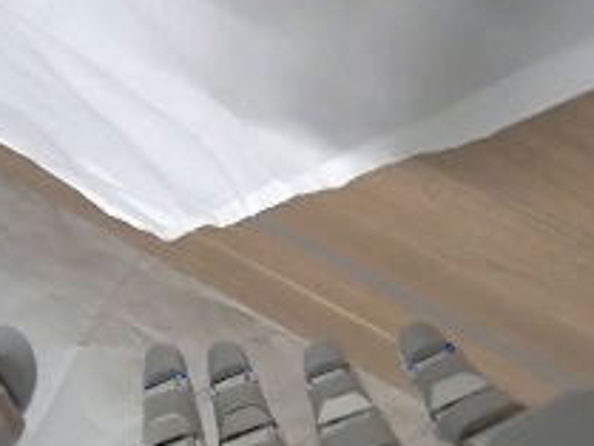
When you look at this picture and think about how far things are from the camera, which would you say is nearer, the spot at pixel <399, 396> or the spot at pixel <430, 120>? Reply in plain English. -> Comparing the spot at pixel <399, 396> with the spot at pixel <430, 120>, the nearer to the camera is the spot at pixel <430, 120>.
When you look at this picture and think about how far things are from the camera, which would you say is nearer, the spot at pixel <83, 21> or the spot at pixel <211, 322>? Reply in plain English. -> Comparing the spot at pixel <83, 21> with the spot at pixel <211, 322>, the nearer to the camera is the spot at pixel <83, 21>.
When you look at this picture and think about how far things are from the camera, which would you say is nearer, the spot at pixel <115, 103> or the spot at pixel <63, 410>? Reply in plain English. -> Comparing the spot at pixel <115, 103> with the spot at pixel <63, 410>, the nearer to the camera is the spot at pixel <115, 103>.
How far away from the viewer does the spot at pixel <140, 259> sit? [cm] Reply in plain English. -> Relative to the camera, the spot at pixel <140, 259> sits at a depth of 60.8 centimeters.
If I drew a straight line from the spot at pixel <83, 21> to the spot at pixel <115, 103>, how long would it be? [cm] Reply in plain English. -> The Euclidean distance from the spot at pixel <83, 21> to the spot at pixel <115, 103> measures 5.8 centimeters.
For the log: distance between the spot at pixel <430, 120> and the spot at pixel <63, 410>? [cm] Reply in plain English. -> The 3D distance between the spot at pixel <430, 120> and the spot at pixel <63, 410> comes to 44.7 centimeters.
